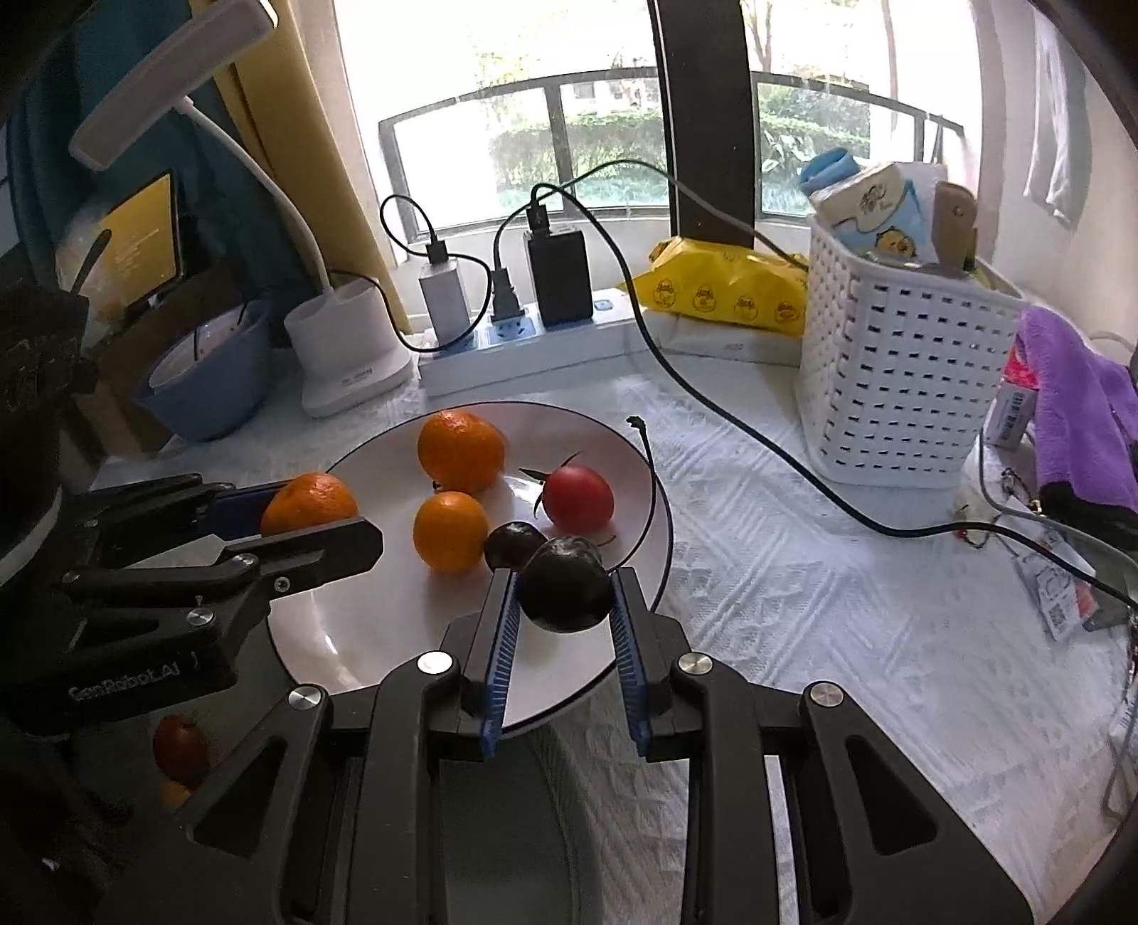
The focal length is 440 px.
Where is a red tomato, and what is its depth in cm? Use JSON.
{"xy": [578, 498], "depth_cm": 17.8}
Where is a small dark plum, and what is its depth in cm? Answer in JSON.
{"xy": [514, 543], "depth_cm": 16.0}
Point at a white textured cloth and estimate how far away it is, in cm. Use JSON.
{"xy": [783, 570], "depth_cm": 16.5}
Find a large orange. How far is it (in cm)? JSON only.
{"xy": [461, 452], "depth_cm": 19.8}
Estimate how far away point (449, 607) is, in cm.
17.0
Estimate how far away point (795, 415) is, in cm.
23.4
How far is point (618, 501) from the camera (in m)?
0.184
